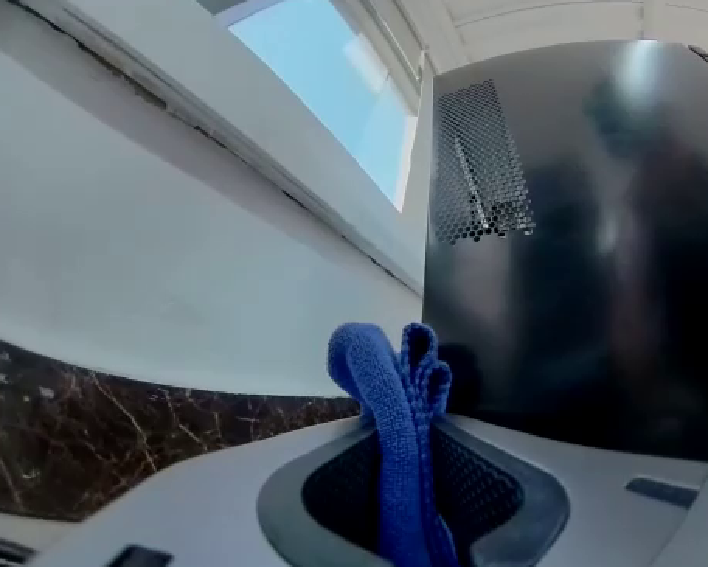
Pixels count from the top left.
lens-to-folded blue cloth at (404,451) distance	0.075 meters
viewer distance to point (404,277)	0.409 meters
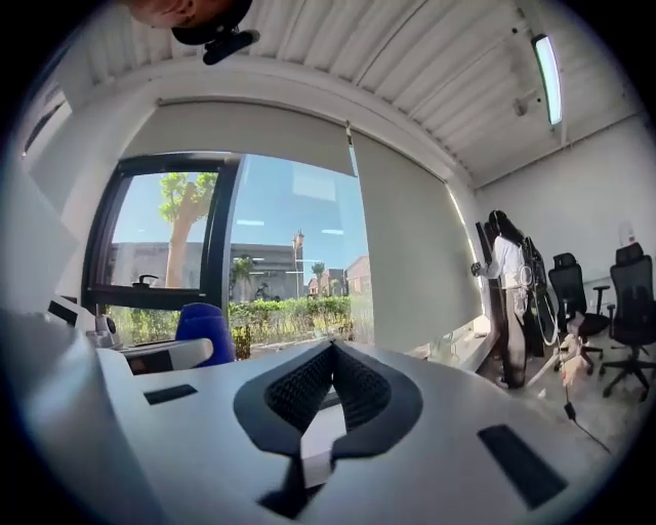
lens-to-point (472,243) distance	1.725 meters
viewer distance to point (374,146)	1.303 meters
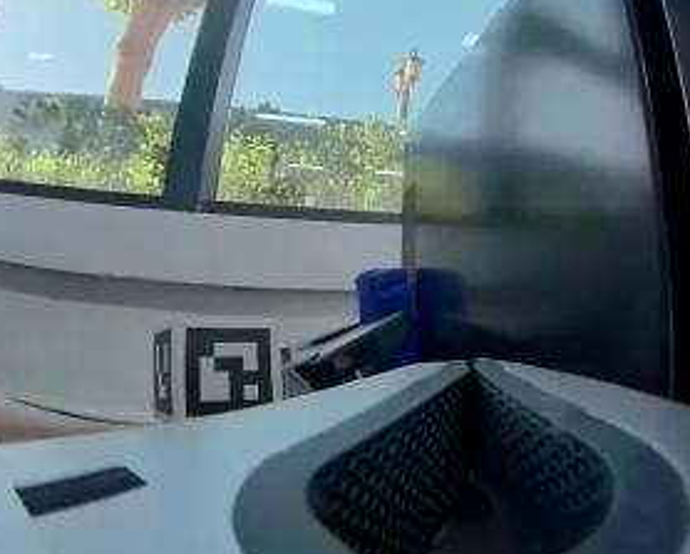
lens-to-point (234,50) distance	0.795 meters
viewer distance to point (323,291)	0.567 meters
